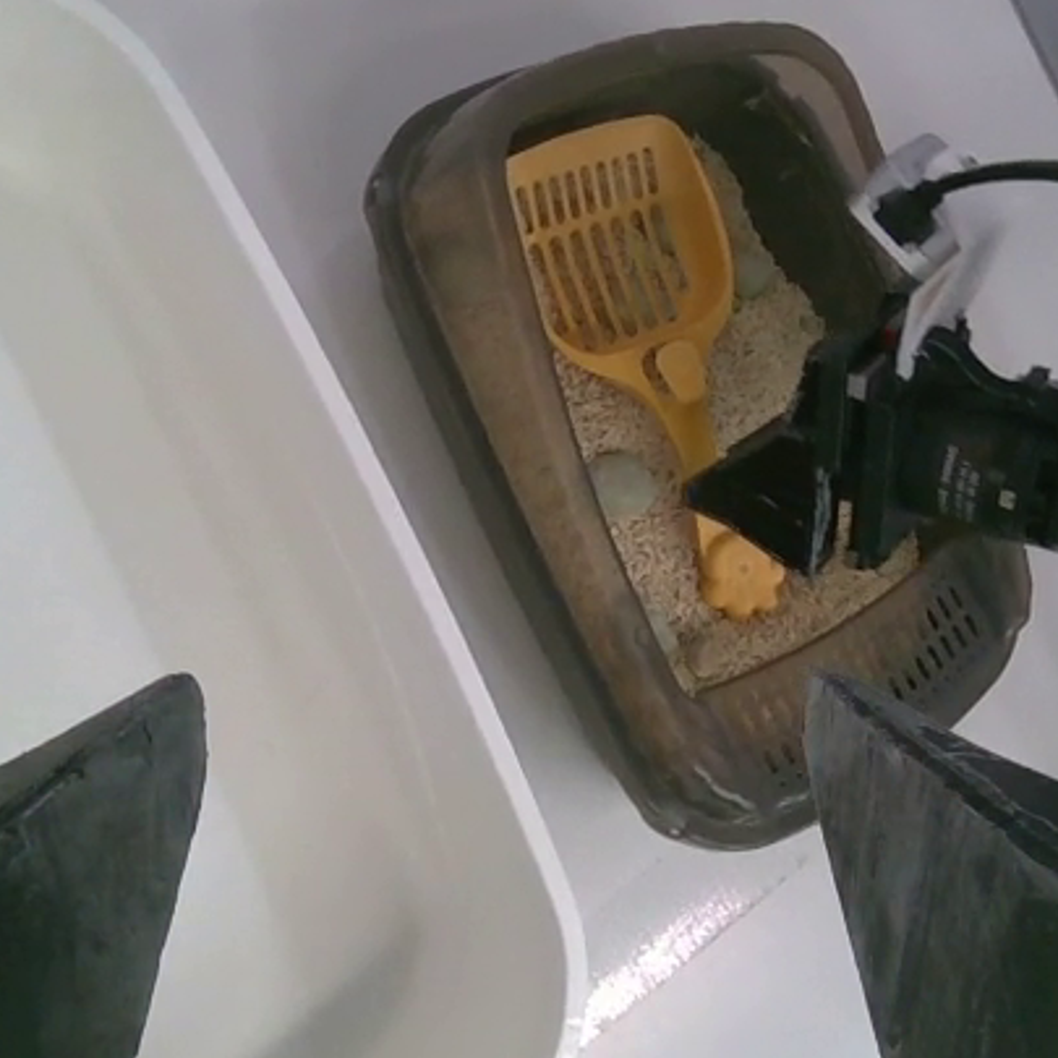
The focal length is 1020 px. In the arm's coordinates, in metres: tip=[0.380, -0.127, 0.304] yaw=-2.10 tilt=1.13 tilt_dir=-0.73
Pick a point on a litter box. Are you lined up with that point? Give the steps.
Litter box: pixel (709, 766)
Going straight down, the gripper lands at: (233, 755)
Gap right in the image ≈ 0.176 m
Gap up in the image ≈ -0.005 m
Image right, in the arm's axes = (cos(yaw), sin(yaw)) = (cos(-2.10), sin(-2.10)) = (-0.505, -0.863)
Image up, in the arm's axes = (-sin(yaw), cos(yaw)) = (0.863, -0.505)
Move = gap right × image right + gap up × image up = 0.176 × (-0.505, -0.863) + (-0.005) × (0.863, -0.505) = (-0.093, -0.149) m
Target = tip + move = (0.380, -0.127) + (-0.093, -0.149) = (0.287, -0.276) m
Distance to move = √((-0.093)² + (-0.149)²) = 0.176 m
Lined up (within 0.02 m)? 0.176 ≥ 0.02, so no
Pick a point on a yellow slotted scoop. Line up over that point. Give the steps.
Yellow slotted scoop: pixel (617, 210)
Going straight down, the gripper lands at: (233, 755)
Gap right in the image ≈ 0.166 m
Gap up in the image ≈ 0.264 m
Image right, in the arm's axes = (cos(yaw), sin(yaw)) = (cos(-2.10), sin(-2.10)) = (-0.505, -0.863)
Image up, in the arm's axes = (-sin(yaw), cos(yaw)) = (0.863, -0.505)
Move = gap right × image right + gap up × image up = 0.166 × (-0.505, -0.863) + 0.264 × (0.863, -0.505) = (0.144, -0.277) m
Target = tip + move = (0.380, -0.127) + (0.144, -0.277) = (0.524, -0.404) m
Distance to move = √(0.144² + (-0.277)²) = 0.312 m
Lined up to begin with (within 0.02 m)? 0.312 ≥ 0.02, so no
